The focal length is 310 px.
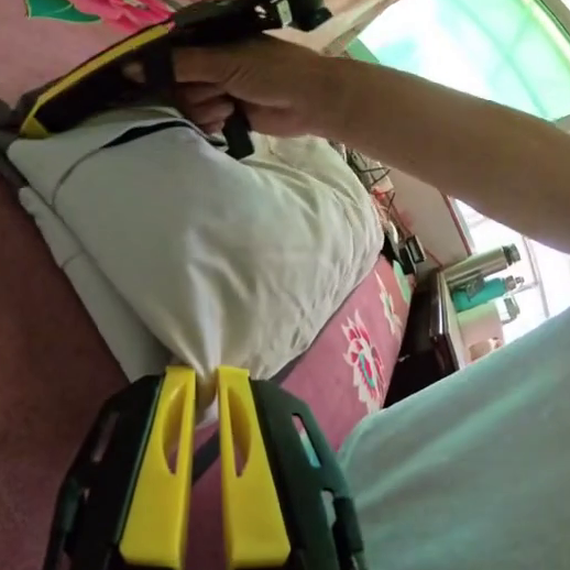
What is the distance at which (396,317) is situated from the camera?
826 mm

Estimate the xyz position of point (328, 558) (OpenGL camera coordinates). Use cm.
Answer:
(1.3, -5.7, -5.1)

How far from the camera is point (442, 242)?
4.451 feet

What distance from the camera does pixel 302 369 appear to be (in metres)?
0.336

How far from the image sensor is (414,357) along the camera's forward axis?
0.804 meters

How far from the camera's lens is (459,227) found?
51.47 inches

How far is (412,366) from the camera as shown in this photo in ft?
2.683

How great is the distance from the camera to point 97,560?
0.122ft

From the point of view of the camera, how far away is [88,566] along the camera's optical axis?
0.115 ft

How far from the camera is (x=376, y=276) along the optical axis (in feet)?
2.629
